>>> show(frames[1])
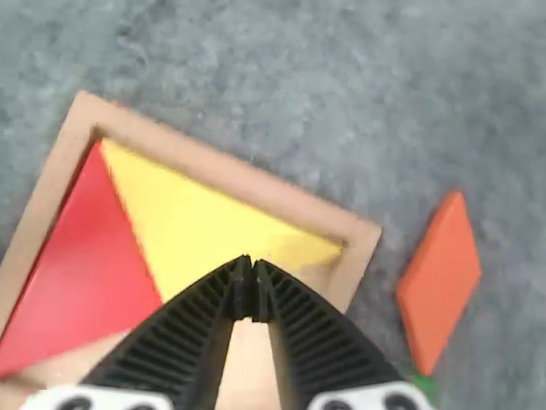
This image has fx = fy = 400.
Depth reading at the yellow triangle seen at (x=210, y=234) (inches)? 6.0in
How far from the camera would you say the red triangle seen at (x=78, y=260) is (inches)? 5.9in
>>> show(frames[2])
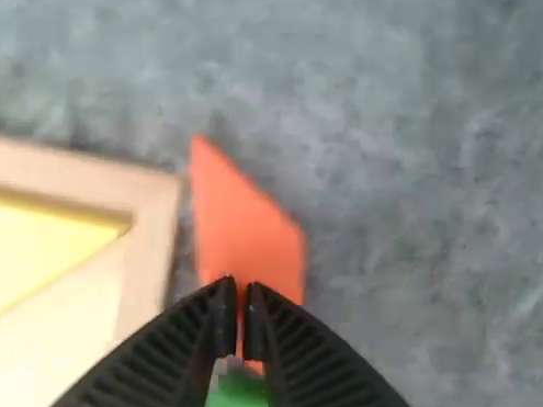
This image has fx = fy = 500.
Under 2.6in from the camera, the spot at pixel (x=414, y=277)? Nope
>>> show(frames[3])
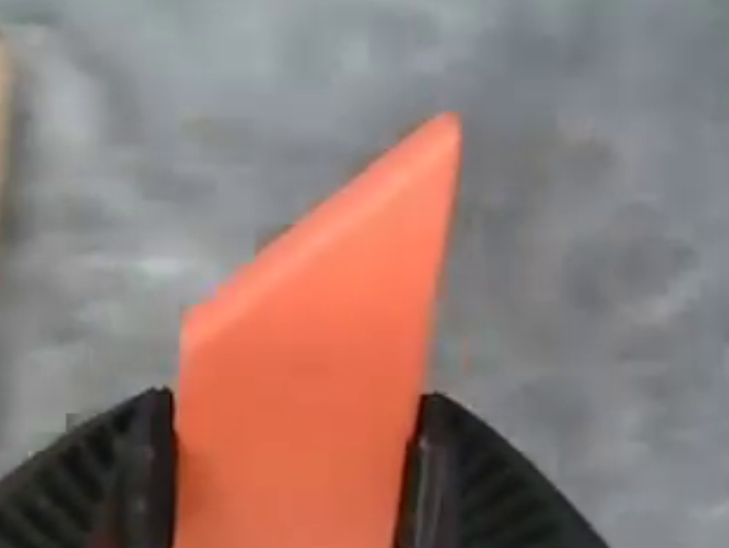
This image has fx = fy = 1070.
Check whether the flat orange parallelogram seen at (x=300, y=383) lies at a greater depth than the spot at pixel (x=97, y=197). Nope
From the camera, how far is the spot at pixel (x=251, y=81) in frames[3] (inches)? 5.6in
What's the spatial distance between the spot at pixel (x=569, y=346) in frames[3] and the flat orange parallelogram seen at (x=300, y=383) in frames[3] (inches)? 2.2in
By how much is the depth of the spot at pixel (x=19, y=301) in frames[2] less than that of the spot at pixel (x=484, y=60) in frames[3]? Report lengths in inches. 0.9in
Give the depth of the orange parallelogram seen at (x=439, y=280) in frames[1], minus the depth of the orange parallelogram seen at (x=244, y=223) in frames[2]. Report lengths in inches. 1.4in
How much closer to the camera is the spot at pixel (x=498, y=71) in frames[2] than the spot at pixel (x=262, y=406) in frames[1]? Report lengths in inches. 1.3in
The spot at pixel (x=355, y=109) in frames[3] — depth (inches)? 5.8in
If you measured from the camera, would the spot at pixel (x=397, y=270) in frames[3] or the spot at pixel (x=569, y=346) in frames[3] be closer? The spot at pixel (x=397, y=270) in frames[3]
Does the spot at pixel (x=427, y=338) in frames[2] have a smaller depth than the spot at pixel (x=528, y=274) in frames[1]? Yep
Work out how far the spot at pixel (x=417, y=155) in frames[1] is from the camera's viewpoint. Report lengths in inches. 6.5in
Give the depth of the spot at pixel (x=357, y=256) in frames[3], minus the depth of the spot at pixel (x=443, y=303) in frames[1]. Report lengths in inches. -1.9in
